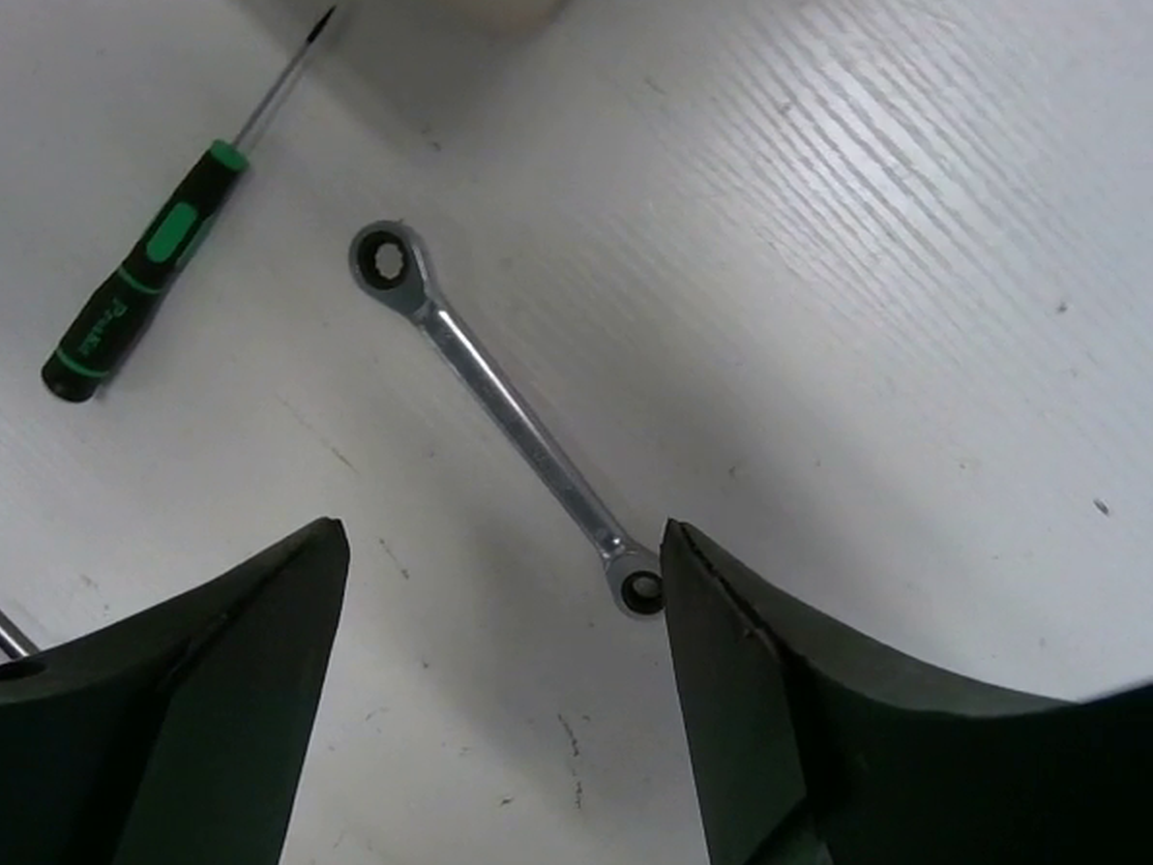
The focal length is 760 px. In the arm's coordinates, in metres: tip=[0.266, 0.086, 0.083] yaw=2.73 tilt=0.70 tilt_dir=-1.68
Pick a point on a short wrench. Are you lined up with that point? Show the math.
Short wrench: at (503, 413)
Where the gripper would land if it went straight down: (573, 458)
Gap right in the image ≈ -0.020 m
Gap up in the image ≈ 0.012 m
Image right, in the arm's axes = (cos(yaw), sin(yaw)) = (cos(2.73), sin(2.73)) = (-0.916, 0.400)
Image up, in the arm's axes = (-sin(yaw), cos(yaw)) = (-0.400, -0.916)
Move = gap right × image right + gap up × image up = -0.020 × (-0.916, 0.400) + 0.012 × (-0.400, -0.916) = (0.014, -0.019) m
Goal = tip + move = (0.266, 0.086) + (0.014, -0.019) = (0.280, 0.067) m
Distance to move = √(0.014² + (-0.019)²) = 0.024 m
Lined up (within 0.02 m)? 0.024 ≥ 0.02, so no
